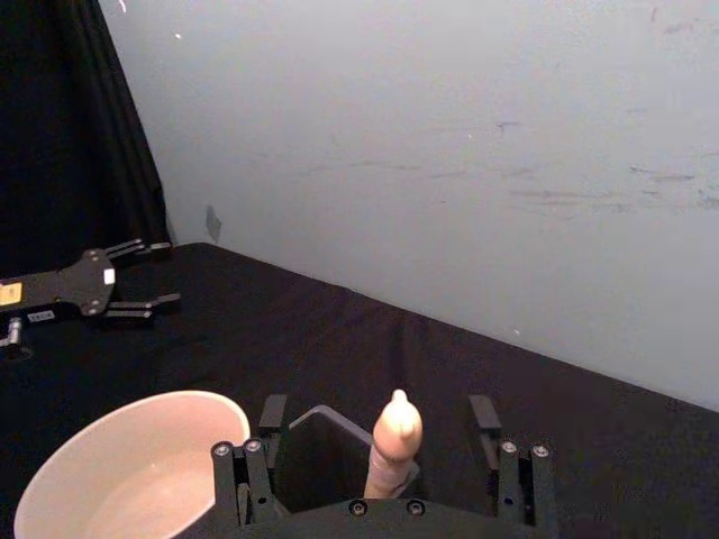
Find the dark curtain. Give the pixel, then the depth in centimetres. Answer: (67, 135), 88.1 centimetres
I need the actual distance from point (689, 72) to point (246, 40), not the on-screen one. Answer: 50.7 centimetres
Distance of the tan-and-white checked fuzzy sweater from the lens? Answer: I don't see the tan-and-white checked fuzzy sweater anywhere in the frame.
